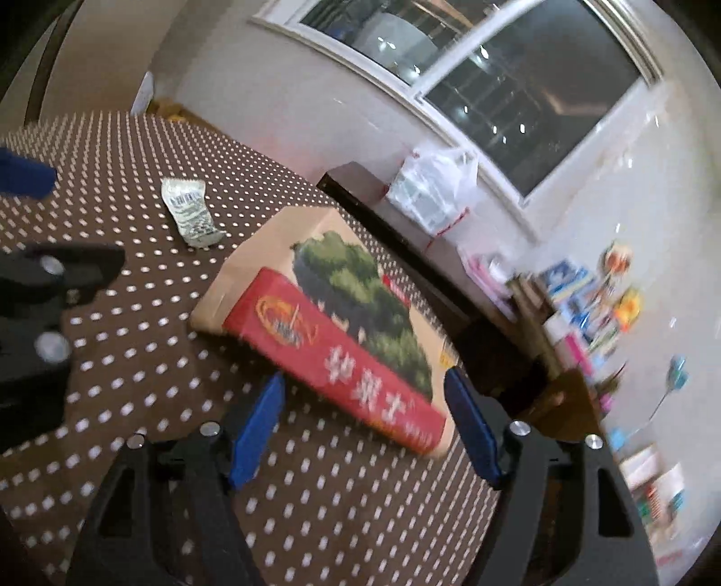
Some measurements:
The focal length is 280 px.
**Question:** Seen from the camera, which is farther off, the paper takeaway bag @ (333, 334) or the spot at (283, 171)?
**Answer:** spot at (283, 171)

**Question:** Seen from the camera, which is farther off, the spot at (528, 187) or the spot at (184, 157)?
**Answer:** spot at (528, 187)

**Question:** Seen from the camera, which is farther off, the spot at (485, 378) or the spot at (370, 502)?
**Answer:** spot at (485, 378)

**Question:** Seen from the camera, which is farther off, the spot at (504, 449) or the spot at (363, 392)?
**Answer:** spot at (363, 392)

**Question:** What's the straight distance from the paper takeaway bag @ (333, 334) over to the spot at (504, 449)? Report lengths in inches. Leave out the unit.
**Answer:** 3.2

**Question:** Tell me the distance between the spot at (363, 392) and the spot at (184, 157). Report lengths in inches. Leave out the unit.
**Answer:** 9.5

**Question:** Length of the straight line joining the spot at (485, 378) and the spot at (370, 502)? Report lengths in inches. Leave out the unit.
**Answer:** 35.1

